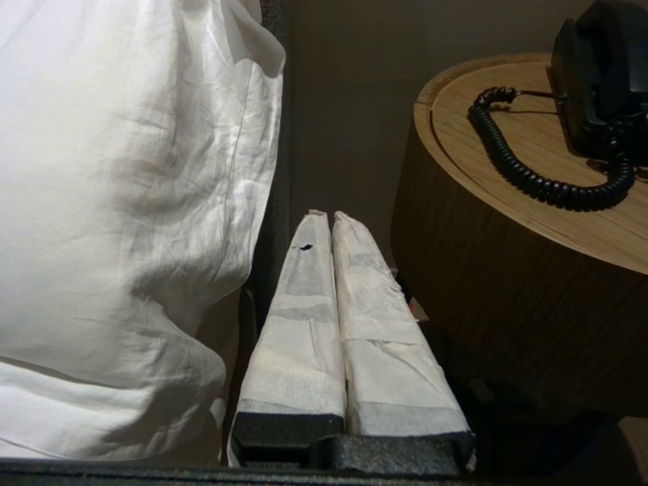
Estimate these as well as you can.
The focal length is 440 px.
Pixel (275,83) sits 37.8 centimetres from the camera.
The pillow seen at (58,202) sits 22.5 centimetres from the camera.
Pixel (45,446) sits 20.3 centimetres from the camera.
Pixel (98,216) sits 23.0 centimetres from the camera.
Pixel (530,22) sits 62.6 centimetres from the camera.
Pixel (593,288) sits 31.0 centimetres from the camera.
